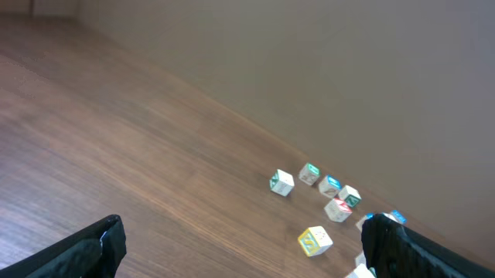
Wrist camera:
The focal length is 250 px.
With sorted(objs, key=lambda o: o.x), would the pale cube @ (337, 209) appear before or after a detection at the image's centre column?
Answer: After
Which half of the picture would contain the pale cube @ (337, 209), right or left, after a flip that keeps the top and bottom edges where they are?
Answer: Left
